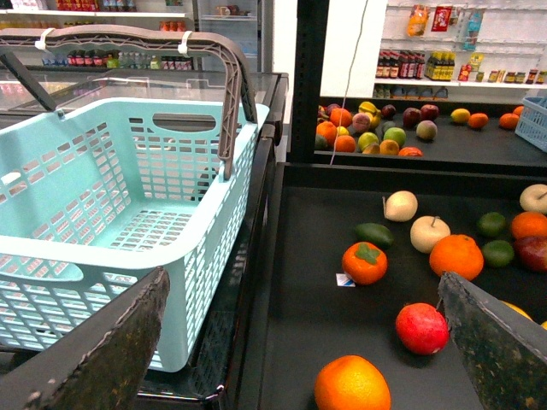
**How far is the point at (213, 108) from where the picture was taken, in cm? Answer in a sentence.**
The depth of the point at (213, 108) is 52.7 centimeters.

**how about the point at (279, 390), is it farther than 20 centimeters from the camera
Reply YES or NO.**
YES

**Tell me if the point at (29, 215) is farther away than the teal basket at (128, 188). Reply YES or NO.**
NO

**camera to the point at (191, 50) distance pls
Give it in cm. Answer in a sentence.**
From the viewpoint of this photo, the point at (191, 50) is 30.9 centimeters away.

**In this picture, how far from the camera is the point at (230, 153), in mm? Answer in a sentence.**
Seen from the camera, the point at (230, 153) lies at a depth of 297 millimeters.

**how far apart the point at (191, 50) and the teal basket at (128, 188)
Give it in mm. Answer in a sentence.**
In the real scene, the point at (191, 50) and the teal basket at (128, 188) are separated by 350 millimeters, point to point.

